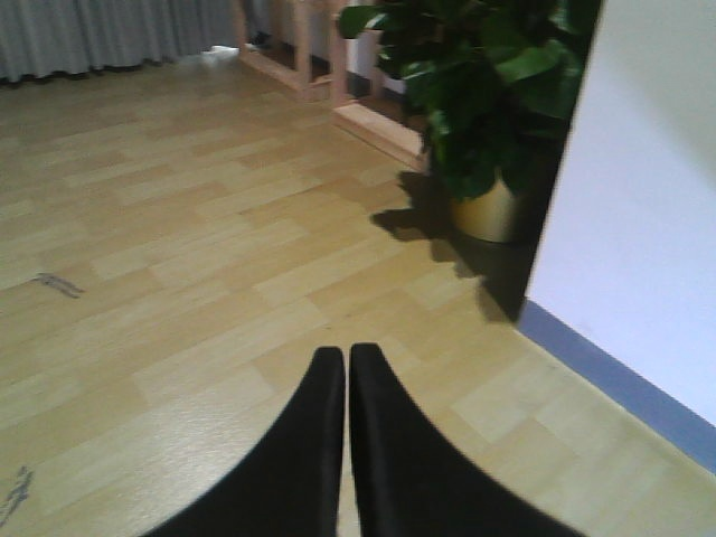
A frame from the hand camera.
[request] What distance is pixel (393, 498) from the camera at, in cm?
[reply] 6.6 centimetres
[request] Depth-wise, pixel (182, 487) or pixel (262, 88): which comes first?
[reply] Pixel (182, 487)
[request] I need to know which of pixel (106, 234) and pixel (168, 436) is farther from the camera.
[reply] Pixel (106, 234)
[request] Looking at this photo, what's the depth of pixel (497, 488), in cm?
[reply] 6.8 centimetres
[request] What's the depth to pixel (59, 138), in cm?
[reply] 232.7 centimetres
